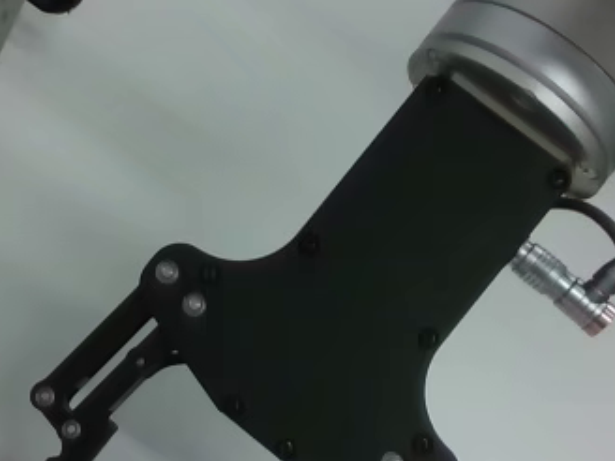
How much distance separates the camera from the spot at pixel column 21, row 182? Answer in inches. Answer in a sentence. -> From the lens, the spot at pixel column 21, row 182 is about 16.2 inches away.
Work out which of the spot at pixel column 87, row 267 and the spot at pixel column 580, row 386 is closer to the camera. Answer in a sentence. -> The spot at pixel column 87, row 267 and the spot at pixel column 580, row 386 differ in depth, and the closer of them is the spot at pixel column 87, row 267.
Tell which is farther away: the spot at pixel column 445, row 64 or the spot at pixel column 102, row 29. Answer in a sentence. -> Of the spot at pixel column 445, row 64 and the spot at pixel column 102, row 29, the one with the larger depth is the spot at pixel column 102, row 29.
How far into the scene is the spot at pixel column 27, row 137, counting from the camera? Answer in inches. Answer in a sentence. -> The picture puts the spot at pixel column 27, row 137 at a depth of 17.2 inches.
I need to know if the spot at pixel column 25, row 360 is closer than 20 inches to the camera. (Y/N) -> Y
